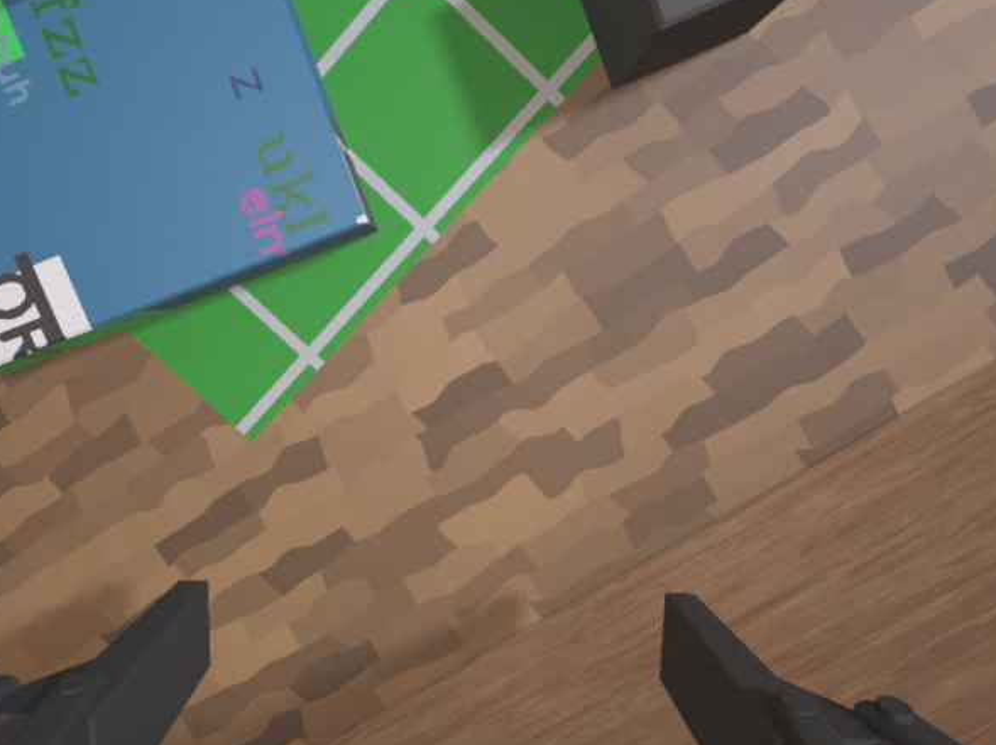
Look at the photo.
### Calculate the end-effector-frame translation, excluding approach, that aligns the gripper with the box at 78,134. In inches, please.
Lining the jaws up with the box at 78,134 requires a translation of 3.3 in left and 4.5 in up.

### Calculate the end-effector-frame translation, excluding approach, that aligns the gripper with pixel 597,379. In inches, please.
Lining the jaws up with pixel 597,379 requires a translation of 1.8 in right and 2.1 in up.

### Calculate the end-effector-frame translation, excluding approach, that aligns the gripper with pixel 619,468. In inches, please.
Lining the jaws up with pixel 619,468 requires a translation of 2.1 in right and 1.1 in up.

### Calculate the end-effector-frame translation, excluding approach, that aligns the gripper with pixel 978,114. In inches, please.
Lining the jaws up with pixel 978,114 requires a translation of 5.5 in right and 4.8 in up.

